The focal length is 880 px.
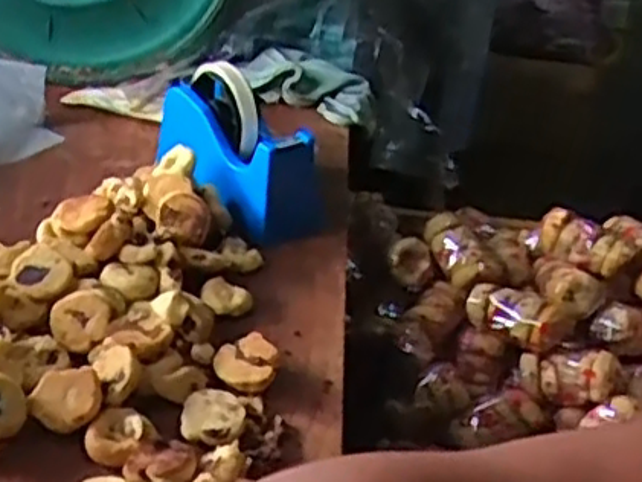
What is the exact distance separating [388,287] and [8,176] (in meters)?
0.346

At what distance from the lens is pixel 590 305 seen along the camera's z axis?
2.420 ft

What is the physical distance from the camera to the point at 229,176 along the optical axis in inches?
27.44

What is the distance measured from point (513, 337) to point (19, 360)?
383mm

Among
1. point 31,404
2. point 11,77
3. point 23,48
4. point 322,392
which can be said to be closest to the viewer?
point 31,404

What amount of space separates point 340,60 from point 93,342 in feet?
1.504

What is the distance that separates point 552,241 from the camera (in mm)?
757

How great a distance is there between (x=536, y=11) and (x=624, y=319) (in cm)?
100.2

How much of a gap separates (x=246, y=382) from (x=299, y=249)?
163 millimetres

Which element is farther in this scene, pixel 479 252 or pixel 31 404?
pixel 479 252

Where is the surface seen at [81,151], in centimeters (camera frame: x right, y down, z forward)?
(-21.6, -8.0, 79.1)

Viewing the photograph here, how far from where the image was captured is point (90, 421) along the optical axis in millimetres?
507

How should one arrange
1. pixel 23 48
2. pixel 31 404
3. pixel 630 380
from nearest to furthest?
pixel 31 404, pixel 630 380, pixel 23 48

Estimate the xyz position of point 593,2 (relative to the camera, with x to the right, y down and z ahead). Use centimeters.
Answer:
(46.3, -40.5, 151.1)

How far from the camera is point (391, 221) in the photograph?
2.910 ft

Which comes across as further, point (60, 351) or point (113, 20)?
point (113, 20)

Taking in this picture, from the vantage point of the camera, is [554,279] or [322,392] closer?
[322,392]

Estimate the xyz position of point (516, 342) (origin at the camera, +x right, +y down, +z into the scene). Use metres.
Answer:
(0.157, 0.082, 0.717)

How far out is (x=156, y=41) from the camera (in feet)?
2.771

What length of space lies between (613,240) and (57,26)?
546 mm

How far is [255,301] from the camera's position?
2.053 feet

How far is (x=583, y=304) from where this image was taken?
73.7 cm

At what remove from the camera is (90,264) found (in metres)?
0.619
